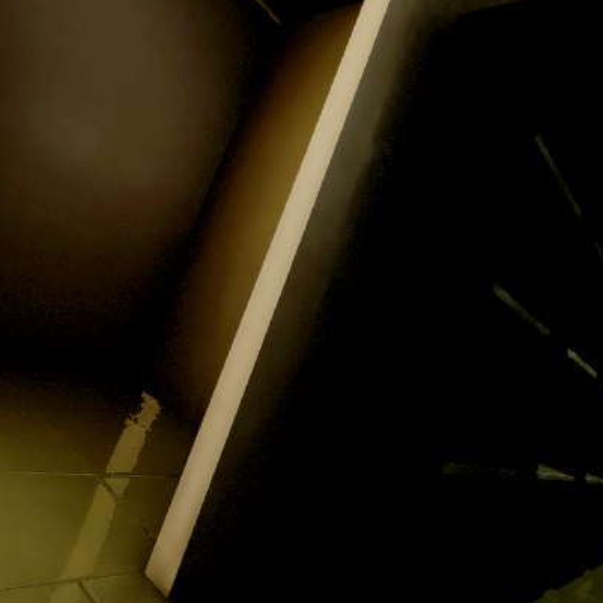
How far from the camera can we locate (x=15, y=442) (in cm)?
166

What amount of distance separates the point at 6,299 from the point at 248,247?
1.30 metres

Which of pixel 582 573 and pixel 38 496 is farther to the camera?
pixel 582 573

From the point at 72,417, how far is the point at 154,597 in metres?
1.20

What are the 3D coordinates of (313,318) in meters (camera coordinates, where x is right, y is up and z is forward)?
(0.04, -0.04, 1.26)

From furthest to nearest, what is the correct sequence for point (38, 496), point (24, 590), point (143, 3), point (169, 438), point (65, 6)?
1. point (143, 3)
2. point (65, 6)
3. point (169, 438)
4. point (38, 496)
5. point (24, 590)

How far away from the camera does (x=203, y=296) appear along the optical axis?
301 cm

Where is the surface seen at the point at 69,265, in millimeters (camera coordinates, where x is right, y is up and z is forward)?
(-1321, 228, 2859)

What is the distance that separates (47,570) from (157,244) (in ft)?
7.70

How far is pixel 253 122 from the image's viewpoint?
3.26 meters

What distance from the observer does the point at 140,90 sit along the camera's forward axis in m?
2.89

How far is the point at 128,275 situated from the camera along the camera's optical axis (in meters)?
3.11

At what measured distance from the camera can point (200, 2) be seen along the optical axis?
302 centimetres

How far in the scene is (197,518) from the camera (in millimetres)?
1130

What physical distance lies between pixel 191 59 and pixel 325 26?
918 millimetres

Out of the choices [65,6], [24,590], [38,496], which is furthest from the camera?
[65,6]

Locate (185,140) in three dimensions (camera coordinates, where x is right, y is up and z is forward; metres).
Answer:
(-0.76, 1.09, 3.16)

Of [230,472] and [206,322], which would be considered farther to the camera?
[206,322]

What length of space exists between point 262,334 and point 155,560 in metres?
0.55

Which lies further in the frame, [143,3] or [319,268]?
[143,3]

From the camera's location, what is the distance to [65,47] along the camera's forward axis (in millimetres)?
2575

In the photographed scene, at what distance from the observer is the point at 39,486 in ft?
4.67

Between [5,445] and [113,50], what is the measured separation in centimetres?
222
